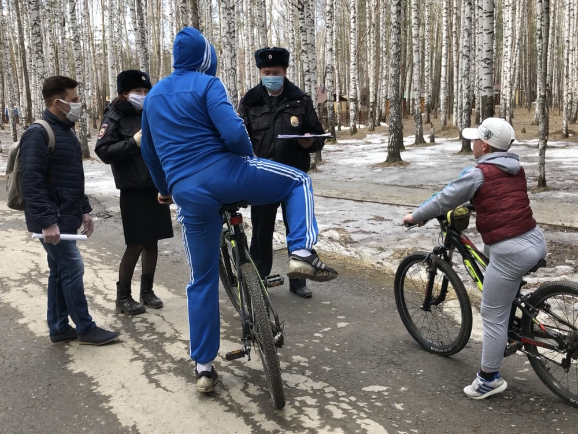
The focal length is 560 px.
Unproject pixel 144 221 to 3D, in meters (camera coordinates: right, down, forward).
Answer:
(-1.28, 0.04, 5.07)

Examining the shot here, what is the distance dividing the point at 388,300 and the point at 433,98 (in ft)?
146

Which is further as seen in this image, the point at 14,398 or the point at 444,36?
the point at 444,36

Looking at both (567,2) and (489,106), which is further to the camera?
(567,2)

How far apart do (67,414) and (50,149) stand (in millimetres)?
1923

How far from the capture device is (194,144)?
3246 millimetres

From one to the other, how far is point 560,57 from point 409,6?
11.8 m

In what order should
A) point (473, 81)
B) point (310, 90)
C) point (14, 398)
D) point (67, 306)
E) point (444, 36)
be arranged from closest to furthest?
point (14, 398), point (67, 306), point (310, 90), point (444, 36), point (473, 81)

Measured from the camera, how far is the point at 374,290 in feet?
18.6

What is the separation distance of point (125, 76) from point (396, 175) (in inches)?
414

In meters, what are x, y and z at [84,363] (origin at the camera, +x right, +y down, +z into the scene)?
(-1.51, 1.08, 4.23)

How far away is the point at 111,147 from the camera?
487cm

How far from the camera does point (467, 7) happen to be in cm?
1881

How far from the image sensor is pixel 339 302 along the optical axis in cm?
533

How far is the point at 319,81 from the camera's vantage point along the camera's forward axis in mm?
54856

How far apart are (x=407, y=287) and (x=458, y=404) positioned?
1.16m

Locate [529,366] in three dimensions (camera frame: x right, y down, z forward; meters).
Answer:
(1.70, 1.06, 3.90)

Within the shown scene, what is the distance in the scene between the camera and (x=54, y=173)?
4370 mm

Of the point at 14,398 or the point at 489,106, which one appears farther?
the point at 489,106

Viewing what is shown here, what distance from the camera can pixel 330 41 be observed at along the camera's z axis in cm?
2235

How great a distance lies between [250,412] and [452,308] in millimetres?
2018

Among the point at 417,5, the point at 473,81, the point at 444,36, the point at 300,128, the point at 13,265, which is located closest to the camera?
the point at 300,128

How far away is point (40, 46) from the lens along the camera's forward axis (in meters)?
18.3
